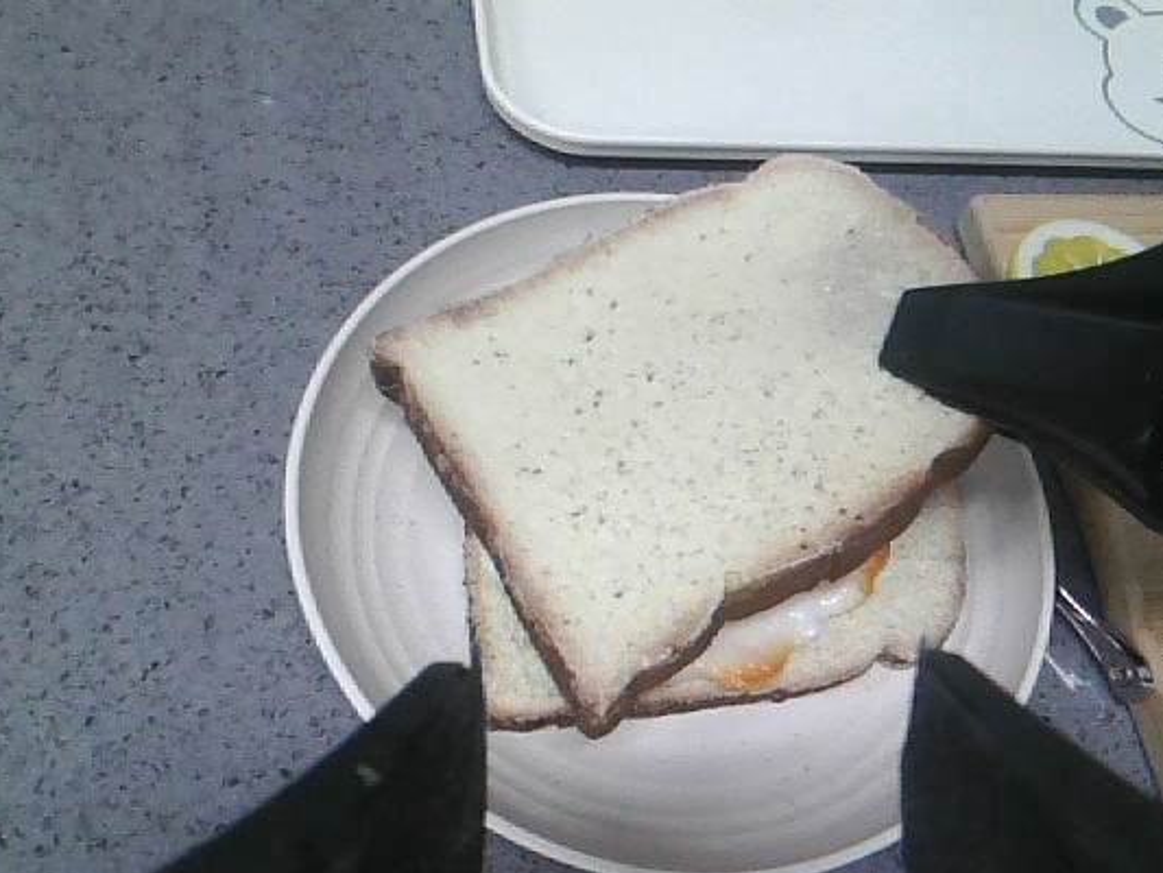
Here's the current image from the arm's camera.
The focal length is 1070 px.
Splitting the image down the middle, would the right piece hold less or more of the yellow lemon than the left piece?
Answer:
more
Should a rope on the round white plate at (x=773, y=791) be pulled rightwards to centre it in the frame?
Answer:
no
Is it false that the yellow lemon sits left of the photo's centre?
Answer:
yes
